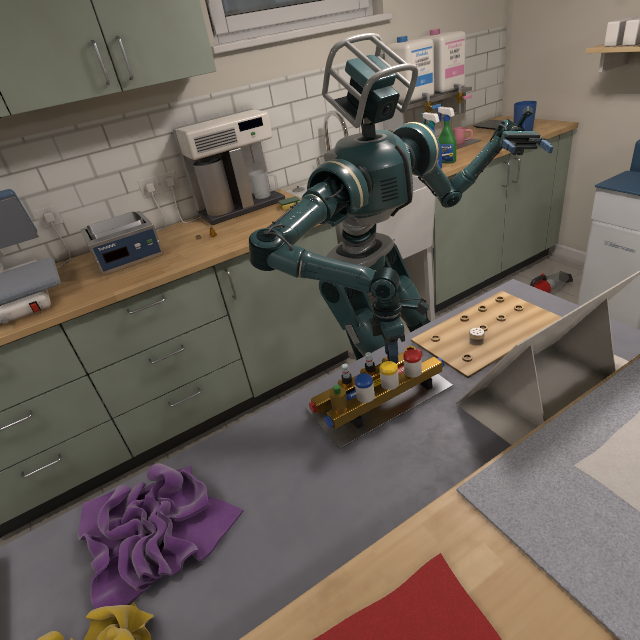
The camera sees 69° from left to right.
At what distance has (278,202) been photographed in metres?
2.243

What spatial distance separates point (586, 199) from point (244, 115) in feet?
7.004

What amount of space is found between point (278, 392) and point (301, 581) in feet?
5.390

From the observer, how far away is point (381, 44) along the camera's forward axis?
128.8 centimetres

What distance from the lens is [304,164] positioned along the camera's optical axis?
253.2 cm

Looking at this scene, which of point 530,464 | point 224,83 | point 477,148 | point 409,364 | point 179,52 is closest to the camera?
point 530,464

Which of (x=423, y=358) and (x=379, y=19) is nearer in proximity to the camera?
(x=423, y=358)

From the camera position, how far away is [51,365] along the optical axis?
5.683 feet

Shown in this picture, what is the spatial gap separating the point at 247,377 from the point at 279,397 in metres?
0.262

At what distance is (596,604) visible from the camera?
25.76 inches

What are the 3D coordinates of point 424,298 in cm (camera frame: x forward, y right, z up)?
(282.3, 63.2, 13.0)

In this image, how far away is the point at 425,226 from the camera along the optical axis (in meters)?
2.375

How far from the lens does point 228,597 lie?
824mm

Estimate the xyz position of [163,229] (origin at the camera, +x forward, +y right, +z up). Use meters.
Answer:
(2.251, -0.755, 0.436)

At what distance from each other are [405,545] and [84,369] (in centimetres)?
150.4

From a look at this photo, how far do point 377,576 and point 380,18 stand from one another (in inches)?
100.58

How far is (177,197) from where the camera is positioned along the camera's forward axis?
225.2 cm

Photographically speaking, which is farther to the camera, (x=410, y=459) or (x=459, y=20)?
(x=459, y=20)

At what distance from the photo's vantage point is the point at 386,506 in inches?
36.47

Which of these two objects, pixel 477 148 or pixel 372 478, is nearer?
pixel 372 478

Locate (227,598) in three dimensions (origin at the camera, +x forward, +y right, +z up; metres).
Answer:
(0.823, -0.163, -0.491)

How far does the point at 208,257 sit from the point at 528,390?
132.2 cm

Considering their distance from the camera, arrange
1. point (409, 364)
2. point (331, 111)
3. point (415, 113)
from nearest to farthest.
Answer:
point (409, 364), point (331, 111), point (415, 113)
